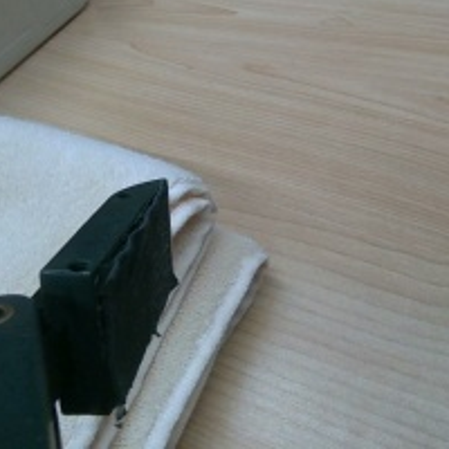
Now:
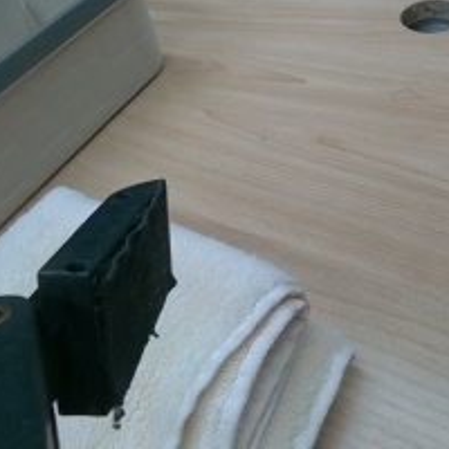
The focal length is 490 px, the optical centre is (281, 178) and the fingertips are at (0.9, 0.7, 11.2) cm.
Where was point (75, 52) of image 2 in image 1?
out of view
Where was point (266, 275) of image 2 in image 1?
[180, 191]
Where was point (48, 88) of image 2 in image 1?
out of view
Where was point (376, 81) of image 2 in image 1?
[306, 11]
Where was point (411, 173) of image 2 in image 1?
[338, 95]
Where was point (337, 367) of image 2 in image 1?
[247, 270]
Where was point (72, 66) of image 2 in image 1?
out of view
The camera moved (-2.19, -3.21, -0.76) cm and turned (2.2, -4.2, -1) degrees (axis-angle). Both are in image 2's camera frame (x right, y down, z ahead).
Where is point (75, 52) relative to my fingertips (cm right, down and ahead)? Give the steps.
In image 1: out of view, so can't triangulate
Depth ~ 31.2 cm
Right of the camera ~ -13.3 cm
Down from the camera ~ -8.1 cm
From the fingertips = (right, down, depth) - fingertips = (-13.3, -8.1, 31.2) - (0.9, 0.7, 11.2) = (-14.2, -8.8, 20.0) cm
Would the fingertips close on that exact spot? no
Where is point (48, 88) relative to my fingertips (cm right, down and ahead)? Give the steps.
In image 1: out of view, so can't triangulate
Depth ~ 30.3 cm
Right of the camera ~ -14.6 cm
Down from the camera ~ -5.6 cm
From the fingertips = (right, down, depth) - fingertips = (-14.6, -5.6, 30.3) - (0.9, 0.7, 11.2) = (-15.5, -6.3, 19.1) cm
Would the fingertips close on that exact spot? no
